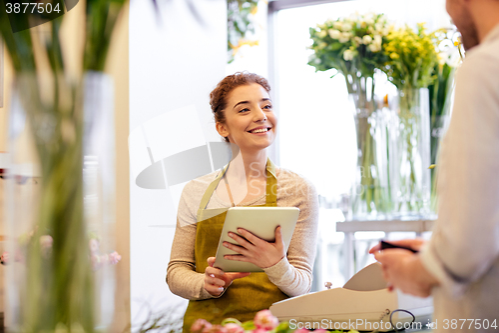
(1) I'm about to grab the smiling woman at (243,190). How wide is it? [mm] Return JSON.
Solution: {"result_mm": 410}
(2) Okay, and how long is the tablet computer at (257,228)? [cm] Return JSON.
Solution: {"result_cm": 23.6}
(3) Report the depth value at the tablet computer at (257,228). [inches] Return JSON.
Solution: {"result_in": 66.1}
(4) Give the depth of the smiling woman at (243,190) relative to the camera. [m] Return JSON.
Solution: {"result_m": 2.063}
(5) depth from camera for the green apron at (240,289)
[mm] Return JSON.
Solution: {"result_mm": 1880}
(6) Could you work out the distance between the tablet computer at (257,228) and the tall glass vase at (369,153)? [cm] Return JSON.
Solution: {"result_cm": 104.8}
